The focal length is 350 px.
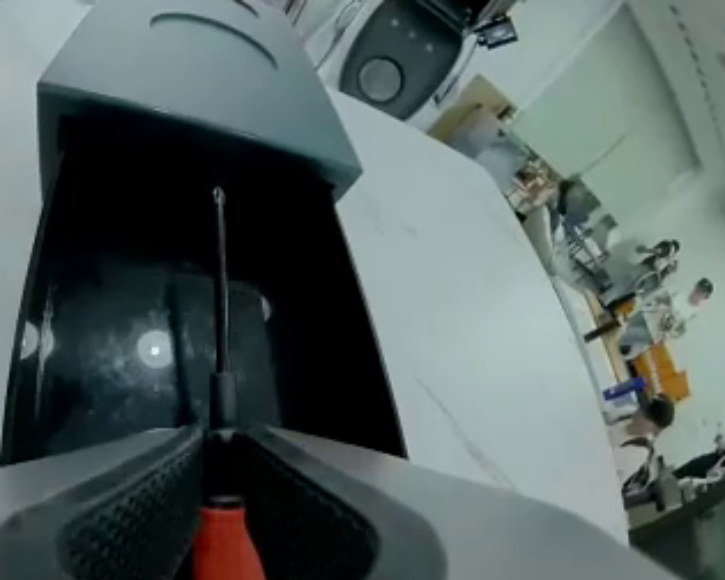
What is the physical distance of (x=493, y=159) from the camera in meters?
3.165

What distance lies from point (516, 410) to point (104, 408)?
0.955 ft

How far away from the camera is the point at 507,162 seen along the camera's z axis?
321.7cm

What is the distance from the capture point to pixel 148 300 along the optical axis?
0.474ft

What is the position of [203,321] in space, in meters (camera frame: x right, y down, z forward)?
(-0.077, 0.017, 0.160)

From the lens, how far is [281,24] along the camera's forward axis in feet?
0.778

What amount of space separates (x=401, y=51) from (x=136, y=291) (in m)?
1.256

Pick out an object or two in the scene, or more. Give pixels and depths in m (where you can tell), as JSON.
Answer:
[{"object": "black container", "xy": [102, 325], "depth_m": 0.125}, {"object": "red handle", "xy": [224, 569]}]

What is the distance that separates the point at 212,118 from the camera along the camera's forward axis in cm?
12.2

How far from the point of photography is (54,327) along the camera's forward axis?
0.357 ft

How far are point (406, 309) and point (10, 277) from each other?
0.243 metres

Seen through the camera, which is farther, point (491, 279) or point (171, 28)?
point (491, 279)

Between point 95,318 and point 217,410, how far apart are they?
7.9 centimetres

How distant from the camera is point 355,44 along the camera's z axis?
1077mm

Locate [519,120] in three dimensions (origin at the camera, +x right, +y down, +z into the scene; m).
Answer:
(1.684, -1.631, 3.430)

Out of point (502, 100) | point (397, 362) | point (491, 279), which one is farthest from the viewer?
point (502, 100)

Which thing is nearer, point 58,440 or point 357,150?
point 58,440

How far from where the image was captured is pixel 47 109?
0.081 metres
